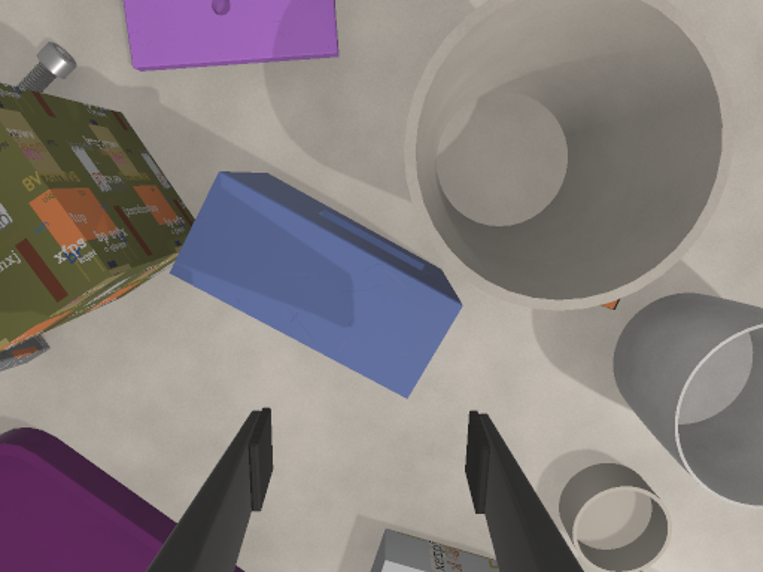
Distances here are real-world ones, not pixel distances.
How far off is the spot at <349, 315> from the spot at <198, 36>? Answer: 5 in
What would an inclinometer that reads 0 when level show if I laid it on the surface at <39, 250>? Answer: 0 deg
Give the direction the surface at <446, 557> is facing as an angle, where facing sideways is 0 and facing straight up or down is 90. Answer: 0 deg
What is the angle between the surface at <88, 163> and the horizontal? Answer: 90 deg
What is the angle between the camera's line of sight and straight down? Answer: 11 deg
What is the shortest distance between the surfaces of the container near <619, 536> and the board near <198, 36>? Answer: 8 in
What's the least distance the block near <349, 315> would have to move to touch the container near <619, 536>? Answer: 4 in
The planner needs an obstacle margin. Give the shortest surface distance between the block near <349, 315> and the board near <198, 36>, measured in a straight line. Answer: 2 in
